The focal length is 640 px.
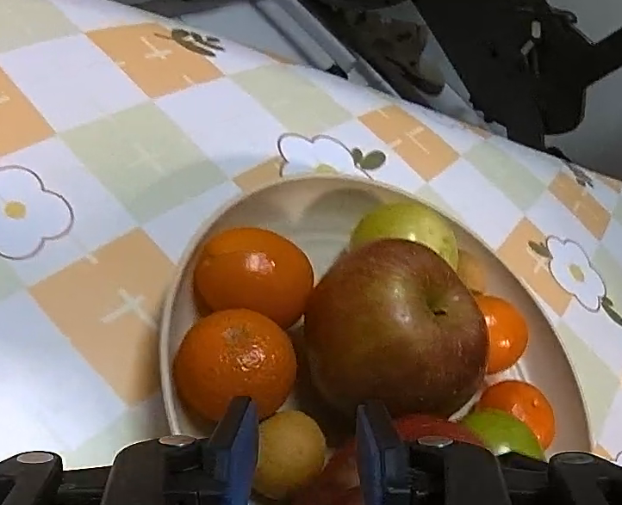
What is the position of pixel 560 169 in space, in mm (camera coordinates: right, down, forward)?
(196, -66, 477)

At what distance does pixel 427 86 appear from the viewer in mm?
1374

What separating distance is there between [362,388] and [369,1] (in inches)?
47.39

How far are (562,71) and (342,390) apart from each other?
3.462 feet

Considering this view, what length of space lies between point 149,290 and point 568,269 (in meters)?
0.271

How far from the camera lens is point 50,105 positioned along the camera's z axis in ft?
0.844

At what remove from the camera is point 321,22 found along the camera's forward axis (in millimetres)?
1284

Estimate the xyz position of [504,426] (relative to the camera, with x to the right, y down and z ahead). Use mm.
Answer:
(72, 64, 225)

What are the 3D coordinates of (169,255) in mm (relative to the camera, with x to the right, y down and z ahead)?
(-55, 1, 246)

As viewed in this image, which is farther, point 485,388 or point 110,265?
point 485,388

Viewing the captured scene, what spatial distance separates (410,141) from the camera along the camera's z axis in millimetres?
381

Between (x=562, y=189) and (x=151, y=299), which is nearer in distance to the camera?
(x=151, y=299)

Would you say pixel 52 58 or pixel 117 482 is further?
pixel 52 58

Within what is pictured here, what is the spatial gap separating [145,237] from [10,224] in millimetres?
53

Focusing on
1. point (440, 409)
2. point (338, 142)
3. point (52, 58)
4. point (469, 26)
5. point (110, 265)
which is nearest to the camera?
point (440, 409)

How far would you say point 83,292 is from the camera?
21.7 cm

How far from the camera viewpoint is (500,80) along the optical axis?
1.167 m

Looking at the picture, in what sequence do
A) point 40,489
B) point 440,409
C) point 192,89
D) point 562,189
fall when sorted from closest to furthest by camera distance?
point 40,489
point 440,409
point 192,89
point 562,189

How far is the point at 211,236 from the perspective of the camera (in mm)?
228

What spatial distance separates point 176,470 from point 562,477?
2.56 inches

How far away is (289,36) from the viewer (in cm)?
127.7

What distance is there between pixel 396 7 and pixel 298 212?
116.3 centimetres

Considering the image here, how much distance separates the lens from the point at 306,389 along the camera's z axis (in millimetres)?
226
